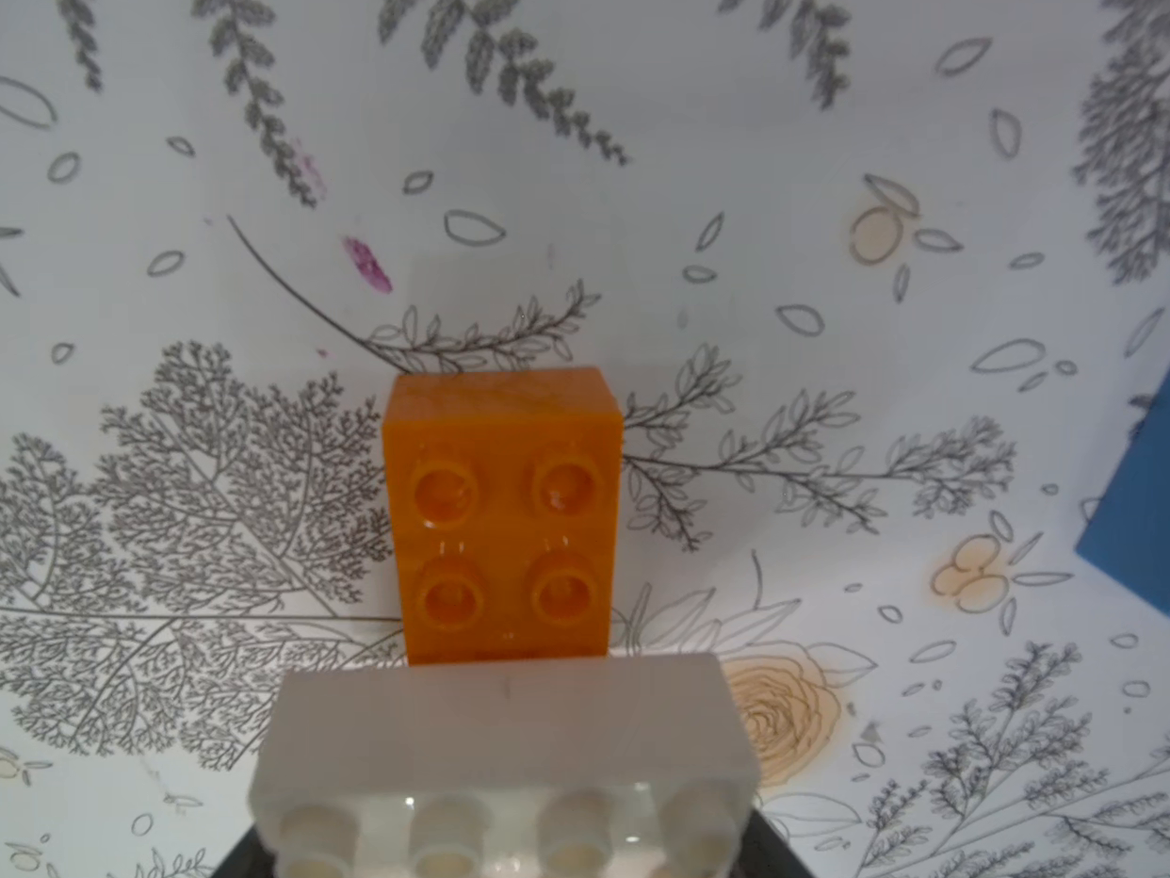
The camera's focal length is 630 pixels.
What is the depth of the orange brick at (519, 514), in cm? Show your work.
Physical size ≈ 2.9 cm
Opposite edges: (391, 520), (617, 511)
Apparent size = √((617 - 391)² + (520 - 511)²) = 226 px
Depth = focal length · physical size / apparent size = 630 · 2.9 / 226 = 8.1 cm
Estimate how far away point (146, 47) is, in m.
0.078
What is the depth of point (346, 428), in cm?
10.1
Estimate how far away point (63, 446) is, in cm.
10.0
